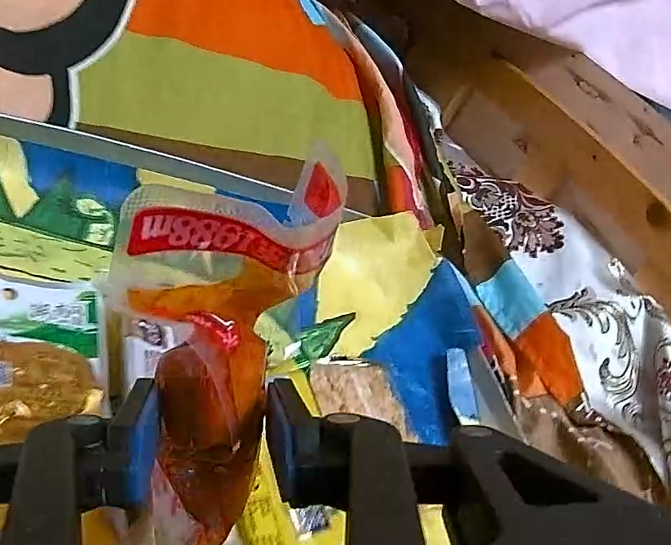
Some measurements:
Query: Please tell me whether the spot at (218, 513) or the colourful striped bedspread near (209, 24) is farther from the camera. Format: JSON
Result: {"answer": "colourful striped bedspread near (209, 24)"}
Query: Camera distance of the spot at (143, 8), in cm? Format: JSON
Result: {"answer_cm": 39.0}
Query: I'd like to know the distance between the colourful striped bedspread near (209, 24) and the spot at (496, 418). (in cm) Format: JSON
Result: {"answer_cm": 35.0}
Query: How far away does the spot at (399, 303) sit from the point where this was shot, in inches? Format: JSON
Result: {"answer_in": 17.2}
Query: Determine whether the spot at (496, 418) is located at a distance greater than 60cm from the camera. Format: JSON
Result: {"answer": false}
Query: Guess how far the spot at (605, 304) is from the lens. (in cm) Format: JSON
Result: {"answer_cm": 48.4}
